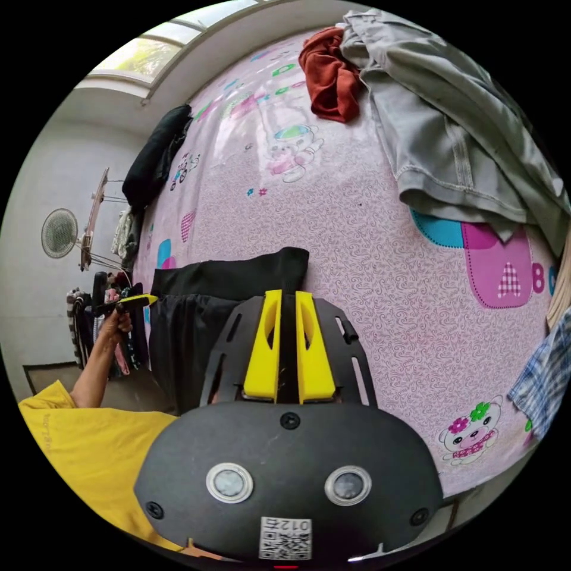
Can you tell me whether the spot at <377, 184> or the spot at <325, 426> is closer to the camera?
=> the spot at <325, 426>
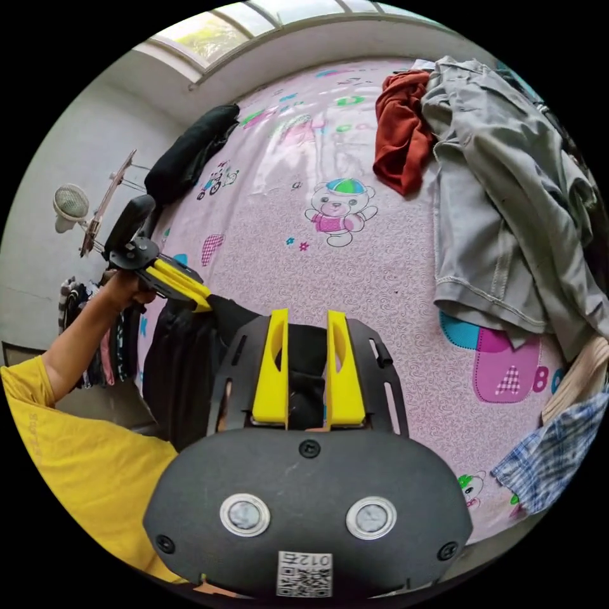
Can you tell me whether the spot at <403, 325> or the spot at <261, 412> is closer to the camera?
=> the spot at <261, 412>
